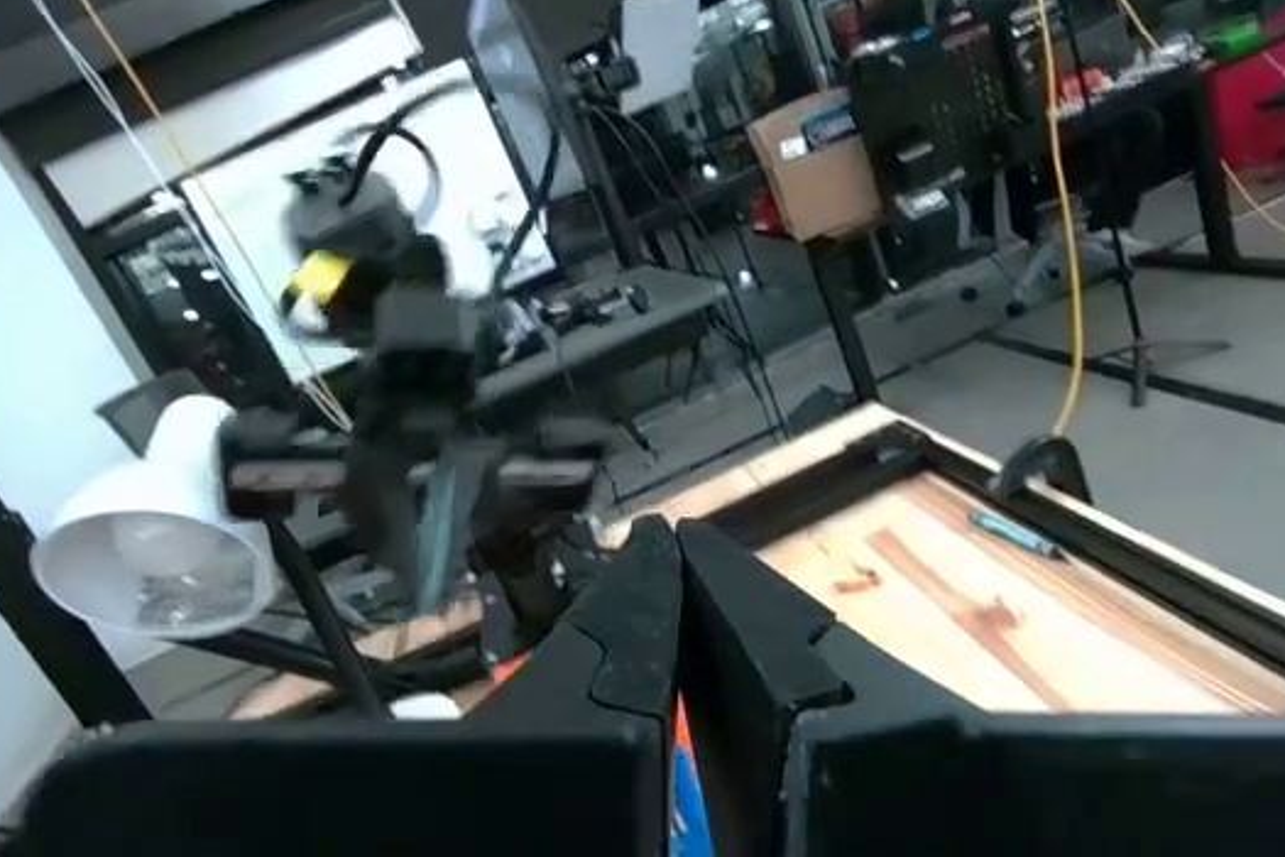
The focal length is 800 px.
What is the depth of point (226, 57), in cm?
305.9
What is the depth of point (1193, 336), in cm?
246.6
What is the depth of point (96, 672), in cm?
64.5
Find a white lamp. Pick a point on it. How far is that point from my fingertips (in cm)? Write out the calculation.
Where the fingertips would meet: at (684, 550), depth ~ 10.9 cm
White lamp: at (155, 566), depth ~ 50.0 cm
Ahead = object depth - fingertip depth = 50.0 - 10.9 = 39.1 cm
Right of the fingertips ~ -29.7 cm
Down from the fingertips ~ 7.7 cm
Distance = sqrt(ahead**2 + right**2 + down**2) = sqrt(39.1**2 + (-29.7)**2 + 7.7**2) = 49.7 cm
